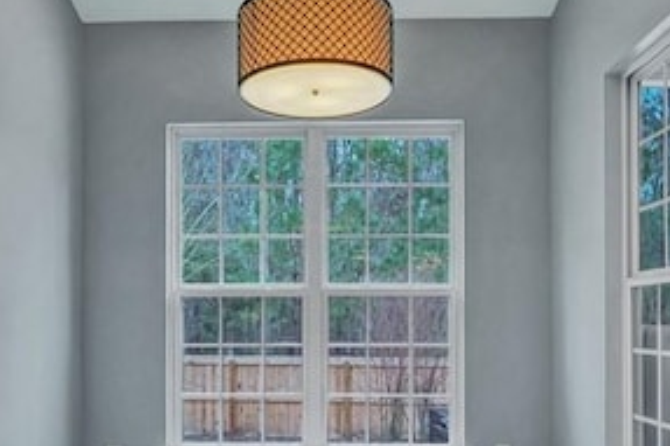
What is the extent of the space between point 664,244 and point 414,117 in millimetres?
1579

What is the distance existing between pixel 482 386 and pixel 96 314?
7.01 feet

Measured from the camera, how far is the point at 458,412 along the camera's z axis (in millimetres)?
4017

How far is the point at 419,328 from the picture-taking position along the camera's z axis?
412 cm

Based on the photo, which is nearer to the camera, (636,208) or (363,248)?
(636,208)

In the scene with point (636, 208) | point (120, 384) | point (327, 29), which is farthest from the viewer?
point (120, 384)

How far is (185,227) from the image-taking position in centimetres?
418

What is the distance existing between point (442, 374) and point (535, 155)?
4.26 ft

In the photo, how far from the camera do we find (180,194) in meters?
4.20

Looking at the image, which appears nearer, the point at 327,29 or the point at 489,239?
the point at 327,29

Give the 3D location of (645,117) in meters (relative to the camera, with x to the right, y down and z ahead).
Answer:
(1.31, -0.43, 3.28)

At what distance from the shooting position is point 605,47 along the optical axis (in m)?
3.41

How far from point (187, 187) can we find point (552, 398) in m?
2.30

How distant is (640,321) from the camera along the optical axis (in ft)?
10.5

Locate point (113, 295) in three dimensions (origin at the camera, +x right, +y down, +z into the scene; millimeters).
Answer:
(-1215, 404, 4040)

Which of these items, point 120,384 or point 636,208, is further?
point 120,384

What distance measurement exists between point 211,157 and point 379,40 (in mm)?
2087

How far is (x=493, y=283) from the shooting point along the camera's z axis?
13.4 feet

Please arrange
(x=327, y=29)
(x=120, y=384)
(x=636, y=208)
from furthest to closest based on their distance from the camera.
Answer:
(x=120, y=384) > (x=636, y=208) > (x=327, y=29)

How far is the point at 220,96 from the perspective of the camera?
4.18 m

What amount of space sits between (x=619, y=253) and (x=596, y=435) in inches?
32.9

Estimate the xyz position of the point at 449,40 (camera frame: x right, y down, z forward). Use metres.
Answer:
(0.62, -0.97, 4.23)

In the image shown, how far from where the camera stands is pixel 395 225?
419 cm
